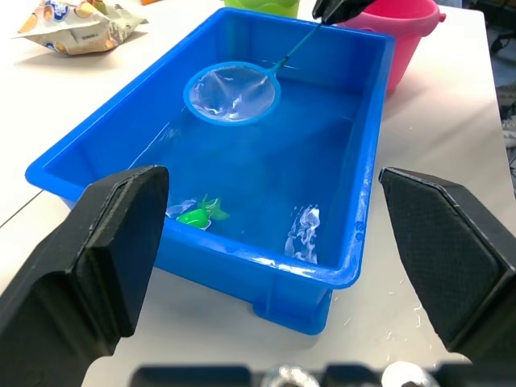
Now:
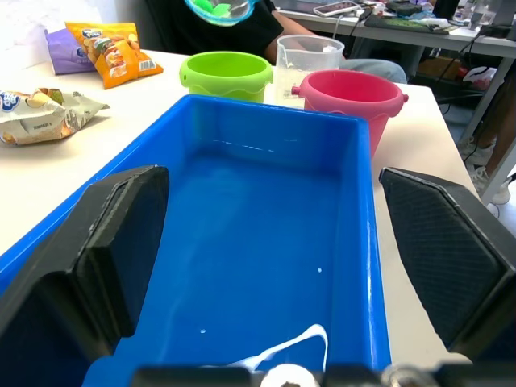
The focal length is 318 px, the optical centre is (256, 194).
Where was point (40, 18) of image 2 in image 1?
out of view
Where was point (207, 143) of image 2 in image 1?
[239, 59]
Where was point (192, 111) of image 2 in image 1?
[225, 25]
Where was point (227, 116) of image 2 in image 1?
[259, 31]
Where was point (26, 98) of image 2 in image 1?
[74, 8]
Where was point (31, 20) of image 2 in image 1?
out of view
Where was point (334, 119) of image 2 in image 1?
[363, 37]
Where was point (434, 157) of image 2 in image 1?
[467, 85]
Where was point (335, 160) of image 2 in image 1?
[360, 80]
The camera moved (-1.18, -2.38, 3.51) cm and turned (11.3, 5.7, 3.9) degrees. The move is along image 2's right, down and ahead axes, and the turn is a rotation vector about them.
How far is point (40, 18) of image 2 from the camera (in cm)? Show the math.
Match in image 1: out of view, so can't triangulate
Estimated depth ≈ 61.9 cm
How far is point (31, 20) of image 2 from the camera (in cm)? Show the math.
Match in image 1: out of view, so can't triangulate
Estimated depth ≈ 60.5 cm
